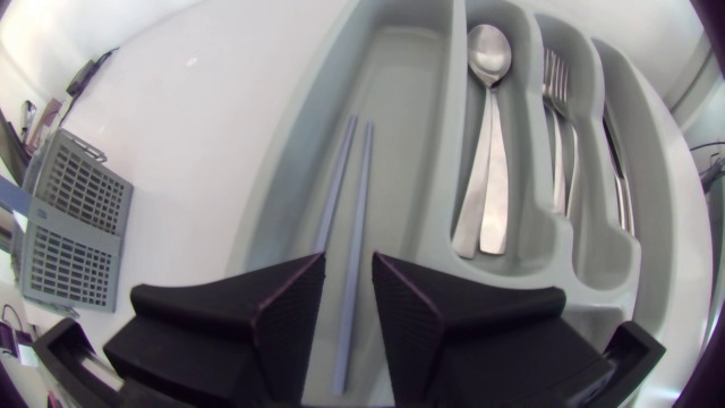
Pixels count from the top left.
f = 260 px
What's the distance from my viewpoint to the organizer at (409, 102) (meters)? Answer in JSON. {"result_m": 0.184}
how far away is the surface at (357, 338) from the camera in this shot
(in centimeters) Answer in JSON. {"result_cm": 12.7}
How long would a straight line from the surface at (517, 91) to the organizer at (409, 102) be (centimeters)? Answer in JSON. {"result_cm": 8.8}
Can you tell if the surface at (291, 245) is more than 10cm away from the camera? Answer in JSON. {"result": true}
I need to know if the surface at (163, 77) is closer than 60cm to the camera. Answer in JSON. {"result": true}
